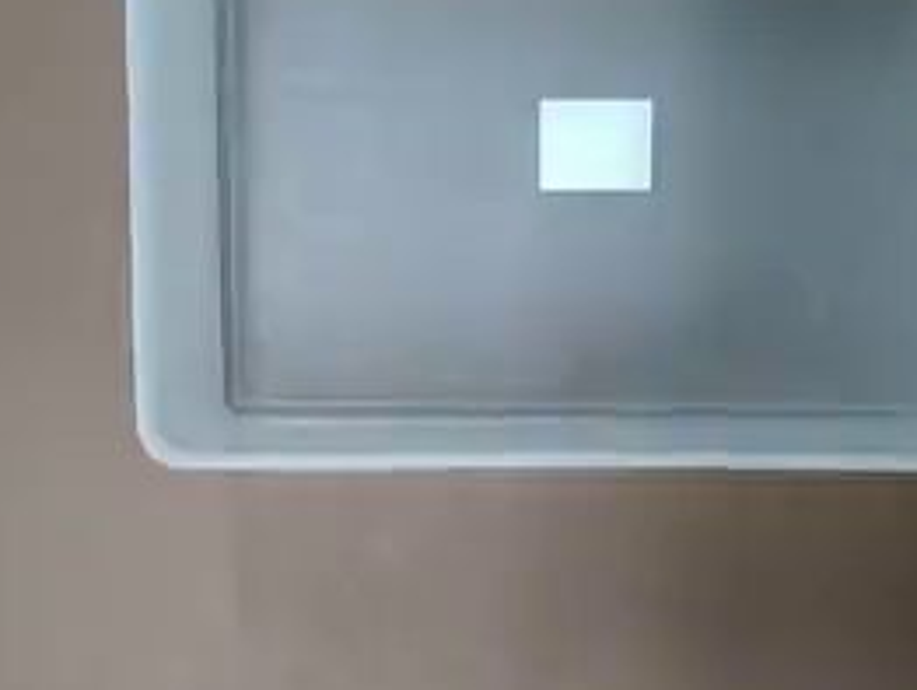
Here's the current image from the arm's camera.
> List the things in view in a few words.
Rimmed blue-grey tray-like object, bright white patch, brownish surface
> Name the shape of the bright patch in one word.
Rectangle
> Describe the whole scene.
The corner of a pale blue-grey, tray-like object with a raised rim rests on a plain brownish surface. A small, bright white patch stands out on its smooth inner area. The image is soft and blurry, and the surface gets darker toward the lower right.
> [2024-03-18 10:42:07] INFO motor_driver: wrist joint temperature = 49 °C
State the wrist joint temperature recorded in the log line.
The wrist joint temperature is 49 °C.
> Estimate the camera's range to the small white label seen at (x=596, y=145). Answer in m. Round it.
0.55 m
